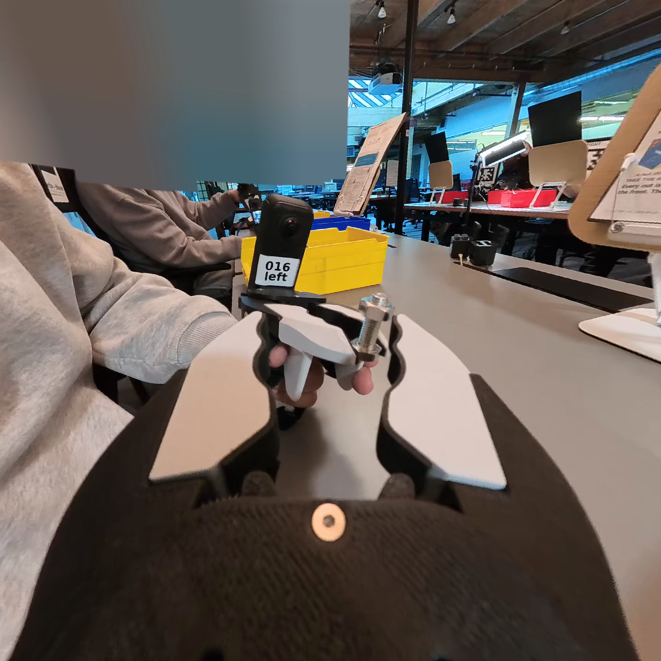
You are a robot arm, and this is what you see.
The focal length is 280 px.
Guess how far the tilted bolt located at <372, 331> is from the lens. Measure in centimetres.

The depth of the tilted bolt located at <372, 331> is 14.7 centimetres.

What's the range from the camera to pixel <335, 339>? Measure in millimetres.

The distance between the lens and pixel <335, 339> is 155 millimetres.

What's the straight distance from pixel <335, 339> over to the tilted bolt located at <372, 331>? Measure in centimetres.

Straight-line distance, pixel <335, 339> to the tilted bolt located at <372, 331>: 2.2 centimetres.

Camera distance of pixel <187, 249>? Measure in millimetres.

Looking through the camera, pixel <187, 249> is about 940 millimetres away.

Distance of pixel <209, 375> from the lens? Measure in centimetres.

From where the picture was taken, pixel <209, 375> is about 8.8 centimetres away.

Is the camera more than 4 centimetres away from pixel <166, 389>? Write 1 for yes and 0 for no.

1

